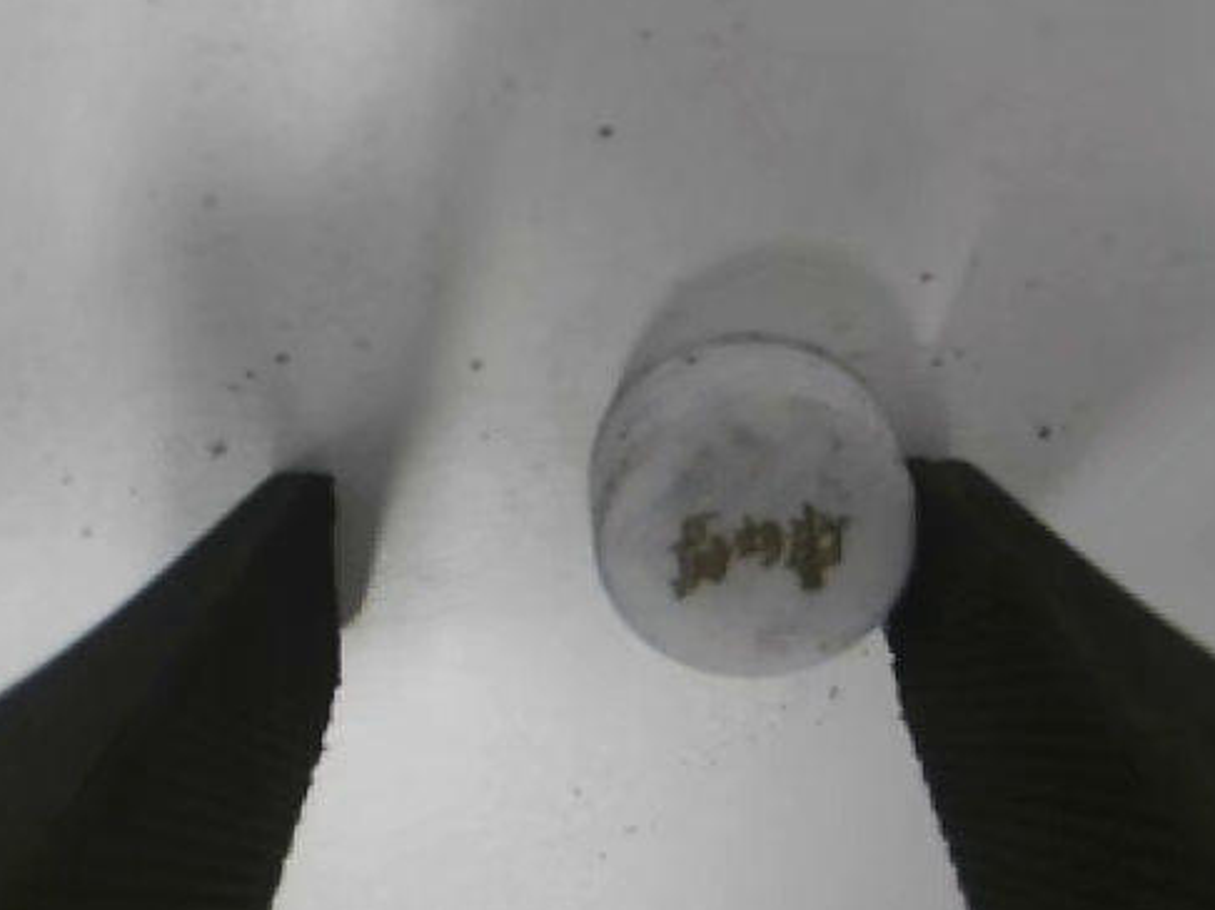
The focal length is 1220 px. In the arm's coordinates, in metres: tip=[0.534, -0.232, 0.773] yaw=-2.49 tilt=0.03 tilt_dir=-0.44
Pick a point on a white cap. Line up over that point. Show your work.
White cap: at (752, 509)
Where the gripper would land: (620, 557)
Gap right in the image ≈ 0.011 m
Gap up in the image ≈ 0.013 m
Image right, in the arm's axes = (cos(yaw), sin(yaw)) = (cos(-2.49), sin(-2.49)) = (-0.795, -0.606)
Image up, in the arm's axes = (-sin(yaw), cos(yaw)) = (0.606, -0.795)
Move = gap right * image right + gap up * image up = 0.011 * (-0.795, -0.606) + 0.013 * (0.606, -0.795) = (-0.001, -0.017) m
New position = tip + move = (0.534, -0.232) + (-0.001, -0.017) = (0.533, -0.249) m
Distance to move = sqrt((-0.001)^2 + (-0.017)^2) = 0.017 m
Already lined up (within 0.02 m)? 0.017 < 0.02, so yes
